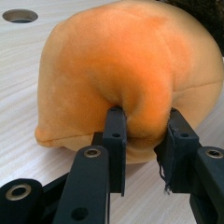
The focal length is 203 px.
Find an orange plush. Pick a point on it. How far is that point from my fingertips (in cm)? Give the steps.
Where the fingertips would meet: pixel (141, 125), depth: about 11.4 cm
Orange plush: pixel (132, 70), depth: about 8.4 cm
Ahead = object depth - fingertip depth = 8.4 - 11.4 = -3.0 cm
Right of the fingertips: about -0.6 cm
Down from the fingertips: about -2.5 cm
Distance = sqrt(ahead^2 + right^2 + down^2) = sqrt((-3.0)^2 + (-0.6)^2 + (-2.5)^2) = 4.0 cm
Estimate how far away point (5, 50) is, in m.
0.25
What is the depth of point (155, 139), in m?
0.09
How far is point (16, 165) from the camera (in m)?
0.15
